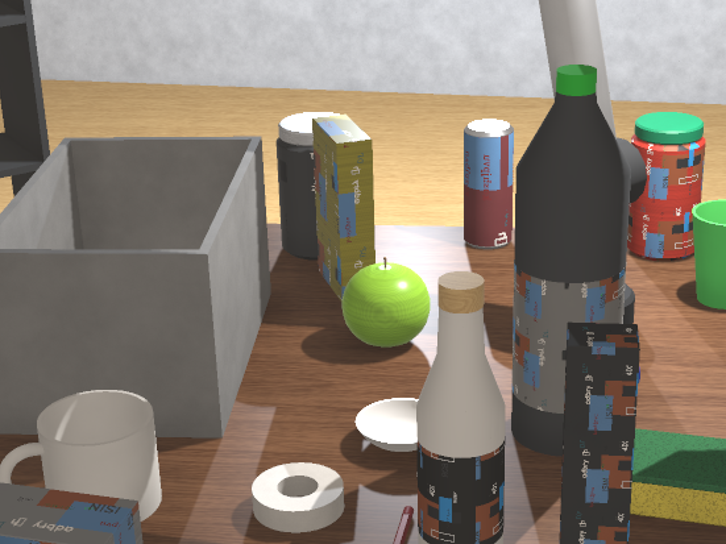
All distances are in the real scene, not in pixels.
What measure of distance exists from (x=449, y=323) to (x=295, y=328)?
1.617 ft

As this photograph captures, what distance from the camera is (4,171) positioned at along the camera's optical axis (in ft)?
9.421

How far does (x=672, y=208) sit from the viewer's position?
4.968 feet

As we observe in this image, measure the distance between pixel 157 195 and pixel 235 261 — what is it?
20.8 cm

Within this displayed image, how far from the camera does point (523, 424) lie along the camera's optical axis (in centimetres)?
119.1

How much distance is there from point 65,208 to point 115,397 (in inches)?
13.13

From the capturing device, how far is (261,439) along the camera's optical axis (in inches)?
48.03

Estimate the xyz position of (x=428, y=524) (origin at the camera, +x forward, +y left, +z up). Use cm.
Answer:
(99.5, -4.6, -17.5)

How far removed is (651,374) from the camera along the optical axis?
4.294ft

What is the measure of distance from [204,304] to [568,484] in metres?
0.353

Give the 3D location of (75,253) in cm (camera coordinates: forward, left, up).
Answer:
(116.5, 23.3, 1.5)

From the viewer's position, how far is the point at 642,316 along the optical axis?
142.1 centimetres

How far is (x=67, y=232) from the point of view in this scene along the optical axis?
1.429 meters

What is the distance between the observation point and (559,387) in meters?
1.157
